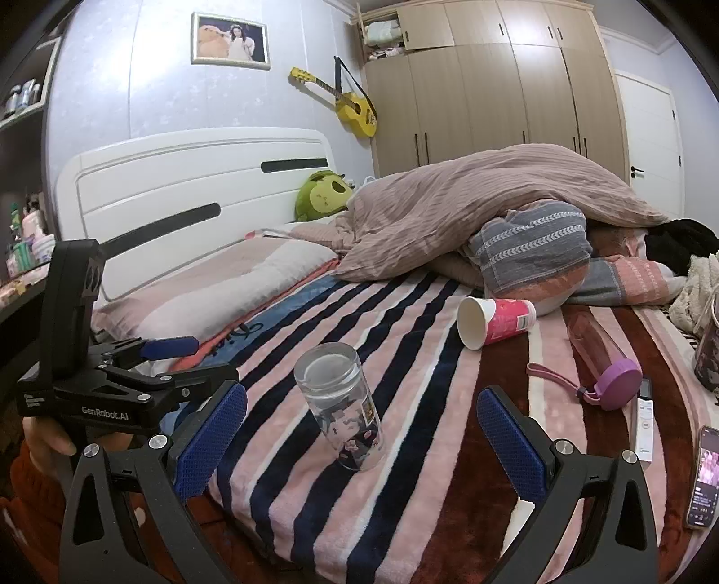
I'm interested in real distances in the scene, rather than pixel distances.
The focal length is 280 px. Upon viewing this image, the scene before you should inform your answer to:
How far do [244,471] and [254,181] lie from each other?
3.656ft

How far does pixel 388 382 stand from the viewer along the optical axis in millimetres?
380

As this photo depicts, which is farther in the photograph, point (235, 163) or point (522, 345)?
point (235, 163)

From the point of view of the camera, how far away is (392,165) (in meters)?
2.078

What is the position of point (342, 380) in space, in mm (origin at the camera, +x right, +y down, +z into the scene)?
(-13, 58, 211)

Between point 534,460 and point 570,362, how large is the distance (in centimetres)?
37.0

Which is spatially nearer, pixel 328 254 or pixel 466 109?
pixel 328 254

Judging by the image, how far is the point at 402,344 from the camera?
0.450 m

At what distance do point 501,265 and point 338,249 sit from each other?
53.5cm

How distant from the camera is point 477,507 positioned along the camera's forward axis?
7.45 inches

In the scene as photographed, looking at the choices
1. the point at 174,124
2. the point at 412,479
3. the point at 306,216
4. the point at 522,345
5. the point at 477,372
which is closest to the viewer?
the point at 412,479

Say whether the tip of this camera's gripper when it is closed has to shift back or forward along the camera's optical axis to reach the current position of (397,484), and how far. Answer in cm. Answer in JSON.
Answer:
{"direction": "forward", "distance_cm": 10.5}

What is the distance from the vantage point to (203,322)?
466 mm

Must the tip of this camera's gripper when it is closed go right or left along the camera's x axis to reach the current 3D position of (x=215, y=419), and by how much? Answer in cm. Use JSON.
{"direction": "left", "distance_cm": 5.4}

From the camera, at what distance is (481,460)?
0.231 m

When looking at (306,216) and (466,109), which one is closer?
(306,216)

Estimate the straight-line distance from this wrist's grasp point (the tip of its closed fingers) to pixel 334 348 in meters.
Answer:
0.116

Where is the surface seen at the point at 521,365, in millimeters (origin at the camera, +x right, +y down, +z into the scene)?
(234, 85, 343)

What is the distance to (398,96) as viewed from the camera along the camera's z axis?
1.739 metres

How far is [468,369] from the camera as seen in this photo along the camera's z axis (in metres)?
0.361

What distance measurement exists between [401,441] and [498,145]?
2108 millimetres

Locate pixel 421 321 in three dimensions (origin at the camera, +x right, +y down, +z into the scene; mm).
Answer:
(116, 28, 503)

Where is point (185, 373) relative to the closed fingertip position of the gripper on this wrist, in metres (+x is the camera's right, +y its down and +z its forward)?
(-0.103, 0.003, 0.006)

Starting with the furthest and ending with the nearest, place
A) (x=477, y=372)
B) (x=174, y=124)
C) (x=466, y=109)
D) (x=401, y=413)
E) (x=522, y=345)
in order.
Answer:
(x=466, y=109), (x=174, y=124), (x=522, y=345), (x=477, y=372), (x=401, y=413)

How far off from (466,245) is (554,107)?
1802 millimetres

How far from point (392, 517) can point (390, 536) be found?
0.067 ft

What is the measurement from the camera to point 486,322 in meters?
0.362
